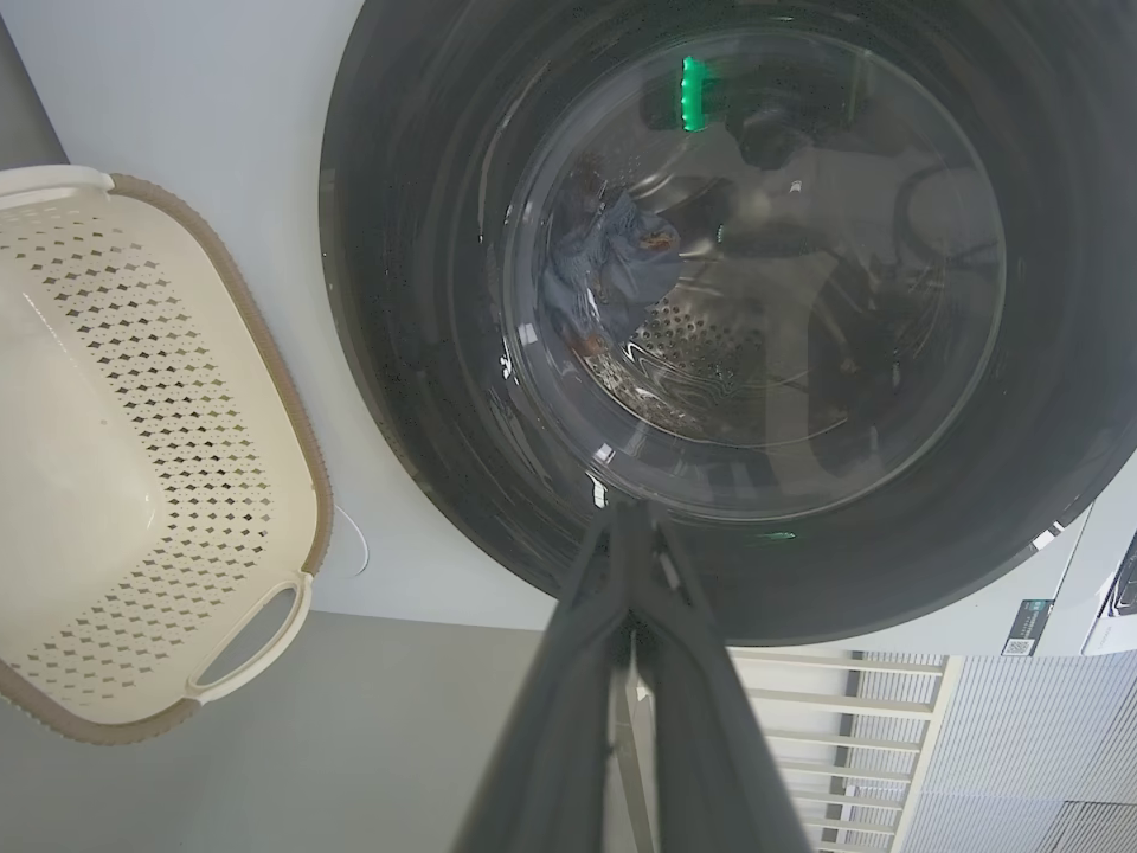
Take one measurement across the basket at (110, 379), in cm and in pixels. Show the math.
True size: about 29.7 cm
Opposite edges: (110, 177), (110, 742)
Apparent size = 742 - 177 = 565 px
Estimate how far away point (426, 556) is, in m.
0.485
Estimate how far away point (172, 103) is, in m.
0.326
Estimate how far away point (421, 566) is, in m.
0.492
